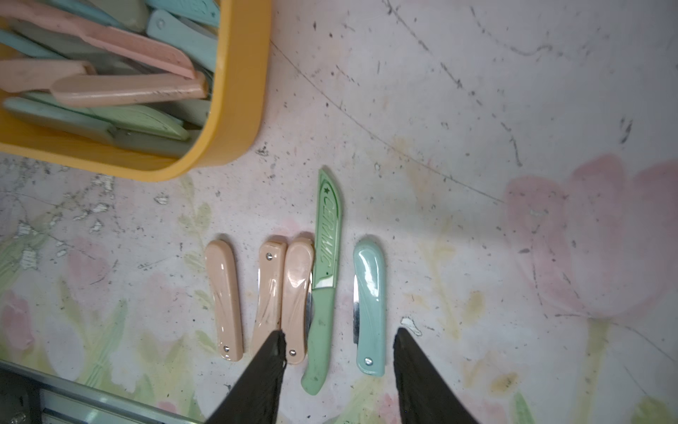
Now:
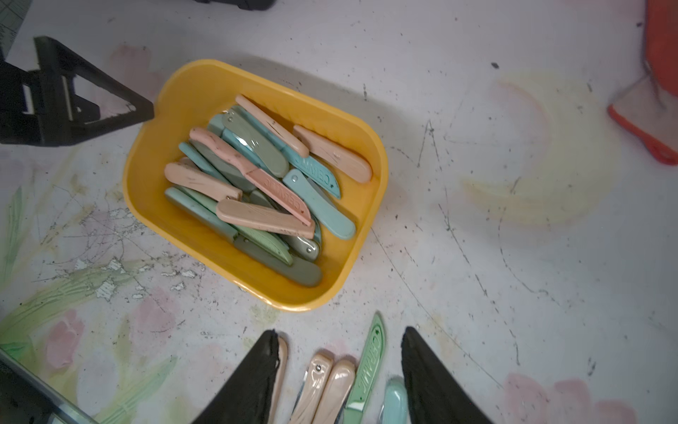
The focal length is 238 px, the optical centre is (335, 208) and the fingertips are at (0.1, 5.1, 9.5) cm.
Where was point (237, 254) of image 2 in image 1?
[125, 152]
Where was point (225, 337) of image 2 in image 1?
[165, 262]
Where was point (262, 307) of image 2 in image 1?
[190, 214]
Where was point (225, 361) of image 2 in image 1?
[174, 287]
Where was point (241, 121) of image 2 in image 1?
out of view
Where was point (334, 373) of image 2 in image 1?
[289, 255]
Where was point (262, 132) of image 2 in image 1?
out of view
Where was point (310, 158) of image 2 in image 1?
out of view
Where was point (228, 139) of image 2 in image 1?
[51, 1]
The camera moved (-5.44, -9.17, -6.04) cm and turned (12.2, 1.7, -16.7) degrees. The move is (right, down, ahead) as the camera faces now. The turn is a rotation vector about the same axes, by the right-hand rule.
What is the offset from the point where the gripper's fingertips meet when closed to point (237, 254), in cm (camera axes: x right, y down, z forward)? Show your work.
Match in image 1: (125, 152)
Lens distortion: small
Corrected for the turn = (125, 152) rotated by (-12.2, -1.7, 16.7) degrees = (141, 145)
Disparity in y = 145 - 254 = -109 px
Pixels from centre = 145 - 208 = -63 px
Depth = (focal length * move down - pixels from centre * move ahead) / disparity = (238 * (-9.17) - (-63) * (-6.04)) / (-109) = (-2182.46 - 380.52) / (-109) = -2562.98 / (-109) = 23.5 cm
Right of the camera ~ -9.7 cm
Down from the camera ~ 4.2 cm
Offset = (right, down, depth) - fingertips = (-9.7, 4.2, 23.5) - (0.1, 5.1, 9.5) = (-9.8, -0.9, 14.0) cm
If I closed now, would that point be between the fingertips? no
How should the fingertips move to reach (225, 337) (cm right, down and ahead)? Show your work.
Match in image 1: (165, 262)
Lens distortion: small
Corrected for the turn = (165, 262) rotated by (-12.2, -1.7, 16.7) degrees = (128, 262)
Disparity in x = 128 - 225 = -97 px
Pixels from centre = 128 - 335 = -207 px
Depth = (focal length * move right - pixels from centre * move ahead) / disparity = (238 * (-5.44) - (-207) * (-6.04)) / (-97) = (-1294.72 - 1250.28) / (-97) = -2545 / (-97) = 26.2 cm
Right of the camera ~ -12.1 cm
Down from the camera ~ 13.3 cm
Offset = (right, down, depth) - fingertips = (-12.1, 13.3, 26.2) - (0.1, 5.1, 9.5) = (-12.2, 8.2, 16.7) cm
If I closed now, would that point be between the fingertips? no
